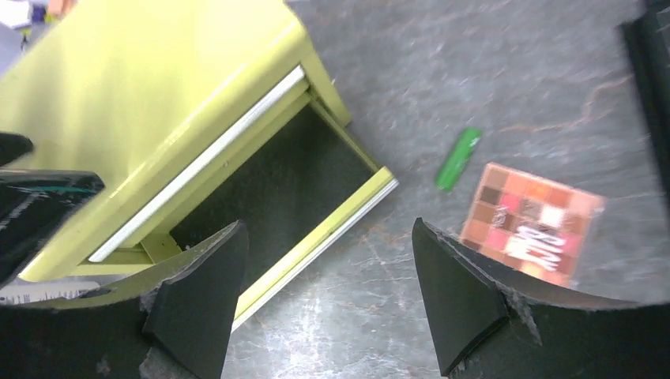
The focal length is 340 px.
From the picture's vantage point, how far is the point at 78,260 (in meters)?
0.27

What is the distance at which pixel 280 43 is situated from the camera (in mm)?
235

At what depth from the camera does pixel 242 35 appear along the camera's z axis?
0.23 meters

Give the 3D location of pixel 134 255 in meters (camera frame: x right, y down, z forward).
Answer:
(-0.199, 0.065, 0.340)

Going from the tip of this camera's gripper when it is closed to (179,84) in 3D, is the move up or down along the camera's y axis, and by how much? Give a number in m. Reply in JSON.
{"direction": "up", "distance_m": 0.091}

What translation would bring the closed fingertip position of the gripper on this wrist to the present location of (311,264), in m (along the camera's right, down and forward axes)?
(-0.022, 0.064, 0.227)

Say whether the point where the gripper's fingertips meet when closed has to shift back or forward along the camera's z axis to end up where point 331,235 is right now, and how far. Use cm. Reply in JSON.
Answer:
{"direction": "forward", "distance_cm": 16.2}

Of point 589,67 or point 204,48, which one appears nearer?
point 204,48

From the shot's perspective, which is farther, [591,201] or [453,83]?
[453,83]

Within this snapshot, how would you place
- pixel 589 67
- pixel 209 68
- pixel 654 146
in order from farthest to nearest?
pixel 589 67 → pixel 654 146 → pixel 209 68

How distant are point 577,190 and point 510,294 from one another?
1.018 feet

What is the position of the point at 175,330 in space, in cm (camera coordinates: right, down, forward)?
(-3.8, 3.4, 8.1)

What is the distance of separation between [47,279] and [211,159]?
6.03 inches

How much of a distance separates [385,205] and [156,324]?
0.31m

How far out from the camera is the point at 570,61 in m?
0.35

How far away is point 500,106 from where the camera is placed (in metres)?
0.36

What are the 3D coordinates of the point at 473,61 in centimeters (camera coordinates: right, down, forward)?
(15.5, -14.2, 37.5)

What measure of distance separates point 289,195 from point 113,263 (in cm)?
18.0

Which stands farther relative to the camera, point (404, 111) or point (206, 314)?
point (404, 111)

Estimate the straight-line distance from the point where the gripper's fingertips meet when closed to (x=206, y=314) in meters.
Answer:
0.06

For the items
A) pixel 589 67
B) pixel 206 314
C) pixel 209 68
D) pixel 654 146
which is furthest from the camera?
pixel 589 67

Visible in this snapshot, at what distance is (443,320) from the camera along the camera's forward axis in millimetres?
110

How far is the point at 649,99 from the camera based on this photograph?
12.33 inches

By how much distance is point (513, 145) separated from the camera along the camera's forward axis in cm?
34.7

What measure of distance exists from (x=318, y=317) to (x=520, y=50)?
1.176ft

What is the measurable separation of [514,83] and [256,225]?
320mm

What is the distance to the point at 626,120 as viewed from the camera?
0.33 metres
